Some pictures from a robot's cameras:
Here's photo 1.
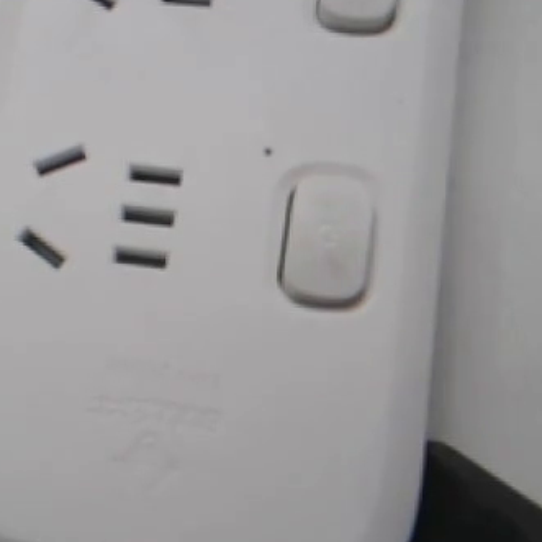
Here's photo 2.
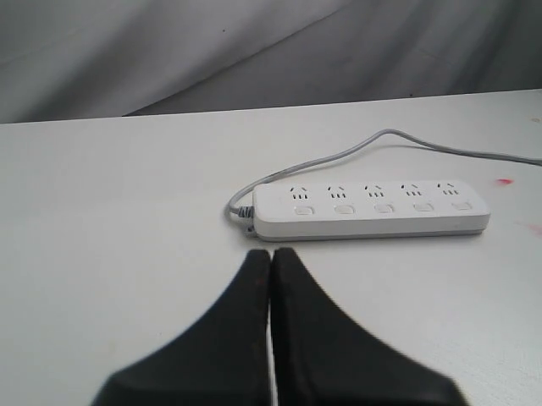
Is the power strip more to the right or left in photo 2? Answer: right
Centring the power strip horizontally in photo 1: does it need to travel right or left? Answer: right
